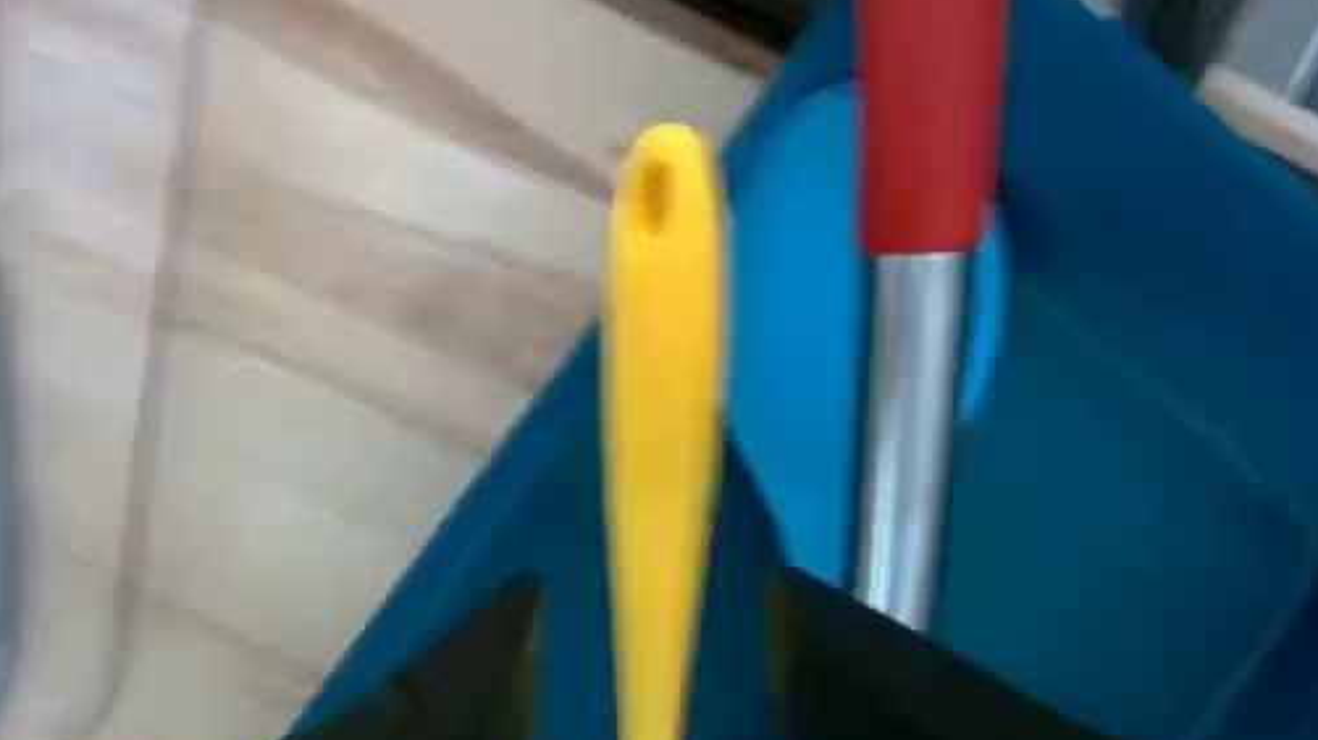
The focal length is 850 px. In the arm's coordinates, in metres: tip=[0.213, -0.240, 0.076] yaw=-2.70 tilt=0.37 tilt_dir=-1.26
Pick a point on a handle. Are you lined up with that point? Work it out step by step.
Handle: at (933, 19)
Where the gripper would land: (601, 538)
Error right in the image ≈ 0.042 m
Error up in the image ≈ 0.083 m
Image right, in the arm's axes = (cos(yaw), sin(yaw)) = (cos(-2.70), sin(-2.70)) = (-0.904, -0.427)
Image up, in the arm's axes = (-sin(yaw), cos(yaw)) = (0.427, -0.904)
Move = error right · image right + error up · image up = 0.042 · (-0.904, -0.427) + 0.083 · (0.427, -0.904) = (-0.003, -0.093) m
New position = tip + move = (0.213, -0.240) + (-0.003, -0.093) = (0.210, -0.333) m
Distance to move = √((-0.003)² + (-0.093)²) = 0.093 m
Lined up (within 0.02 m)? 0.093 ≥ 0.02, so no
